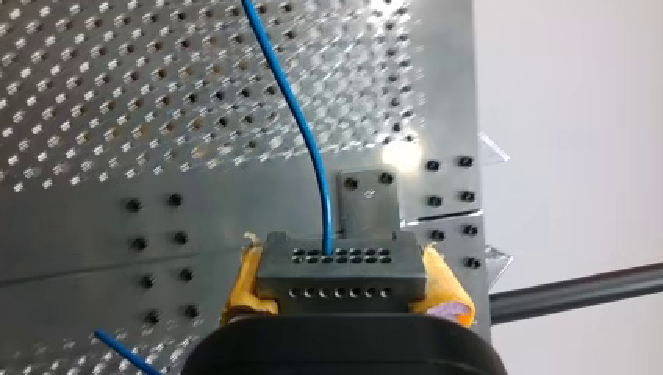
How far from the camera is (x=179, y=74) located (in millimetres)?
356

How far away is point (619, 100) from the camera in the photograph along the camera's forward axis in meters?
0.428

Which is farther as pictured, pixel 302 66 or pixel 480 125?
pixel 480 125

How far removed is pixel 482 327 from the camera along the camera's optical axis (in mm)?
423

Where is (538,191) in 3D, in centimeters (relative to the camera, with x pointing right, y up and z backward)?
(18.9, 0.9, -43.6)

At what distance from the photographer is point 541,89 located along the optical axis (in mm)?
414

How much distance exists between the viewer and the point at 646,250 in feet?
1.559

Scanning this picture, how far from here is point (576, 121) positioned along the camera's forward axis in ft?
1.394

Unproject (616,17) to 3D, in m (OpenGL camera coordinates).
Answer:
(0.249, 0.161, -0.415)

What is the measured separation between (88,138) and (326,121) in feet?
0.588

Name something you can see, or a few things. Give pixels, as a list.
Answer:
- grey connector [341,266]

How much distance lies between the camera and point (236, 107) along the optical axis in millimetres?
367

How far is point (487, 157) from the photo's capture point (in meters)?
0.422

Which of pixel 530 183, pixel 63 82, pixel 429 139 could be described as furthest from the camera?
pixel 530 183

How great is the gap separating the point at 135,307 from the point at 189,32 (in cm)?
21.7

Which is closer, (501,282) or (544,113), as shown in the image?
(544,113)

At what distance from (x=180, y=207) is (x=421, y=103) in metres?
0.211

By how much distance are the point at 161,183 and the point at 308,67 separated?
0.477 feet
